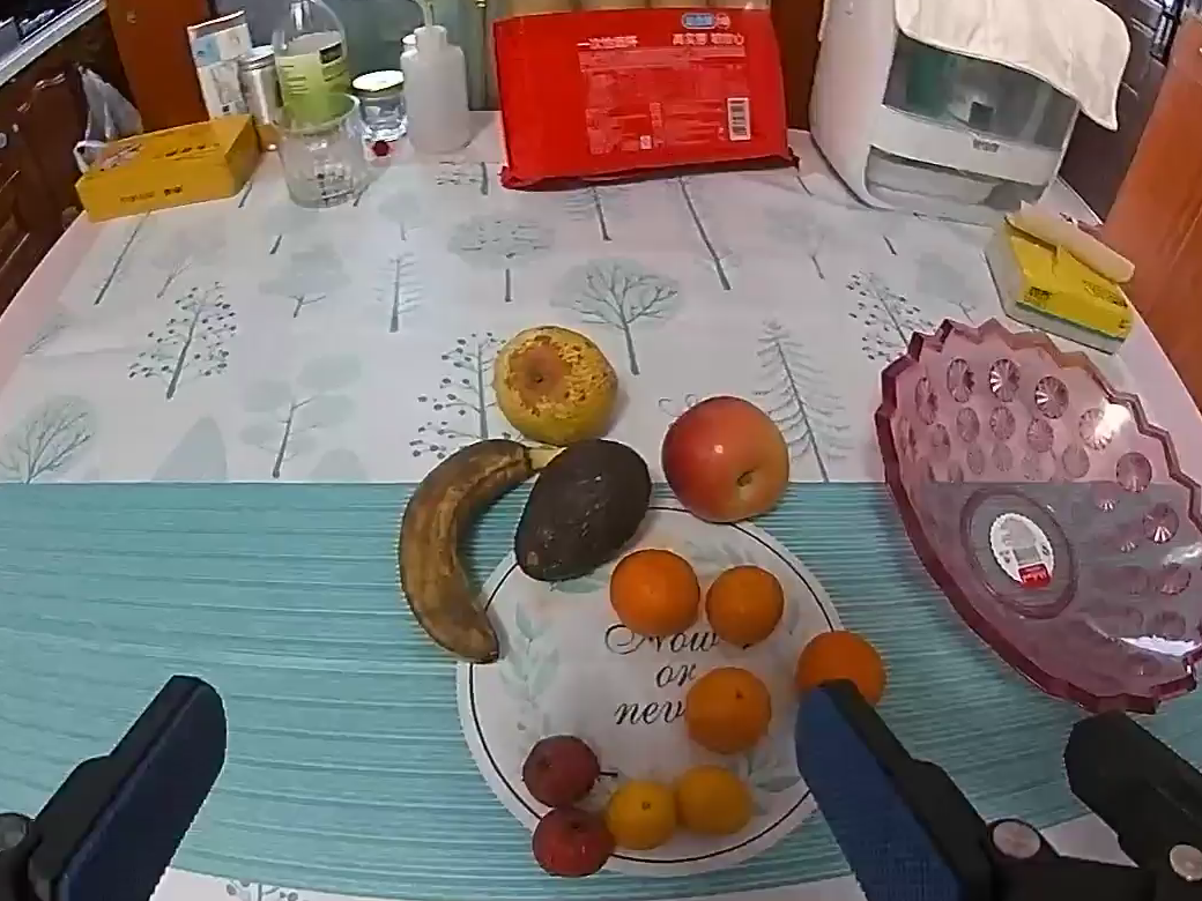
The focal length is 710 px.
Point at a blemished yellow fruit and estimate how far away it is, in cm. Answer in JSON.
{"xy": [554, 385], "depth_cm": 39.1}
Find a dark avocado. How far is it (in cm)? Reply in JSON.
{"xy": [586, 504], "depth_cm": 34.7}
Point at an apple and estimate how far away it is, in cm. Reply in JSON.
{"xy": [721, 452], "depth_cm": 35.6}
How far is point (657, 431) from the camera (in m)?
0.430
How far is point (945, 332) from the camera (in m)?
0.387
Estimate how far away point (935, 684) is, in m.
0.324
